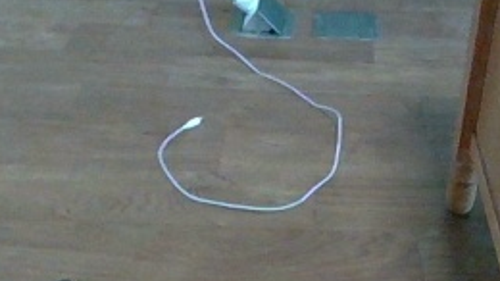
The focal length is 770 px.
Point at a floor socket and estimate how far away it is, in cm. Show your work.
Position in the image: (345, 25)
Endpoints: (314, 25), (377, 25)
Apparent size = 377 - 314 = 63 px
Real size ~ 12.4 cm
Distance from the camera = focal length * real size / apparent size = 770 * 12.4 / 63 = 151.6 cm
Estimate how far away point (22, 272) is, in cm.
88.7
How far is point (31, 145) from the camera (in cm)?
110.6
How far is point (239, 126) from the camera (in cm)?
116.0
